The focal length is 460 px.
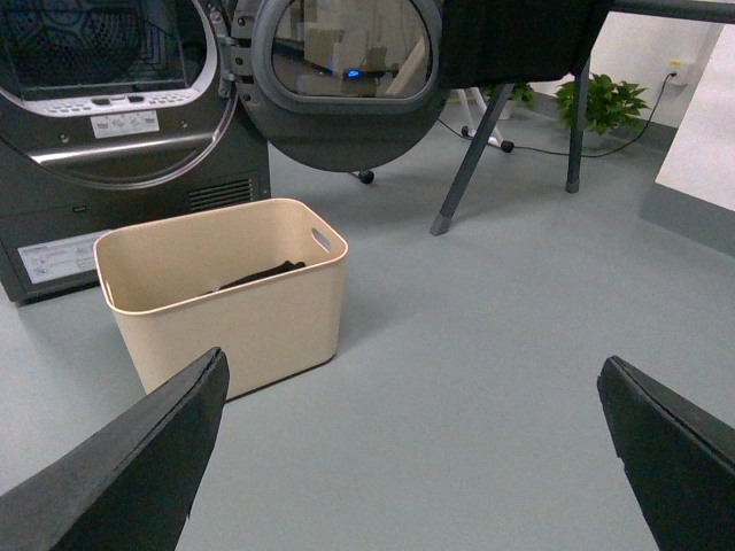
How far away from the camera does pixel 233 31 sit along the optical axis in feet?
3.001

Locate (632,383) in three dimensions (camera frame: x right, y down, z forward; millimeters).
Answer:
(52, 20, 90)

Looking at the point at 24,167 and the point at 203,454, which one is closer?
the point at 203,454

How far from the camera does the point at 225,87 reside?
0.979 metres

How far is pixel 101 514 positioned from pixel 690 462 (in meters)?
0.091

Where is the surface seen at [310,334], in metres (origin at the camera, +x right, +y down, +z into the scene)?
(-0.098, 0.091, 0.800)

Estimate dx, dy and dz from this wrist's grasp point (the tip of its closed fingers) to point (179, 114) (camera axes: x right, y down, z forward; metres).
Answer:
(-0.409, -0.376, 0.868)

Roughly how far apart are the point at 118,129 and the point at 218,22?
11.79 inches

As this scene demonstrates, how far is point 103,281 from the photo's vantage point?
0.679 m

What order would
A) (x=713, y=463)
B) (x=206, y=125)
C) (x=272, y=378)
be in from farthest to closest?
(x=206, y=125) → (x=272, y=378) → (x=713, y=463)

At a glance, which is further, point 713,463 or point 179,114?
point 179,114

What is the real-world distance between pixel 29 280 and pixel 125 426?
110.2cm

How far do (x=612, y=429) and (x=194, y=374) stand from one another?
8.7 cm

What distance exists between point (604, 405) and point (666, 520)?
24 mm

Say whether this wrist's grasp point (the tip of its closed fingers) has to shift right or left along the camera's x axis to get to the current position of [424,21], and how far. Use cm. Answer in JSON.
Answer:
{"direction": "right", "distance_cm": 12.0}

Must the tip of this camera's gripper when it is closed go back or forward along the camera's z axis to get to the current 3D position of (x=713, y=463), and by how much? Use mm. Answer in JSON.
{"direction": "back", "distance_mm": 31}

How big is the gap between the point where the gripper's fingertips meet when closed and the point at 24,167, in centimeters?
104.2

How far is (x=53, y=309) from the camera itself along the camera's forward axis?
968 millimetres

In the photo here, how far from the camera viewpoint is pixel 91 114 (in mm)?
901

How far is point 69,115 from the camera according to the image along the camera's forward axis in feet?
2.917

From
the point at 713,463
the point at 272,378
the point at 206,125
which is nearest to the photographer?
the point at 713,463

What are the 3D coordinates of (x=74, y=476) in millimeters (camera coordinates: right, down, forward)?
(-41, 27, 63)

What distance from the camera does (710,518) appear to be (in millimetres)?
72

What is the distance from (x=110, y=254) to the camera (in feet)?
2.624

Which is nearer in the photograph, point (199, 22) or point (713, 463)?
point (713, 463)

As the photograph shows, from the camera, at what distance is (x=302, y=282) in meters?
0.726

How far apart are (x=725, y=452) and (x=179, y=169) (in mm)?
1088
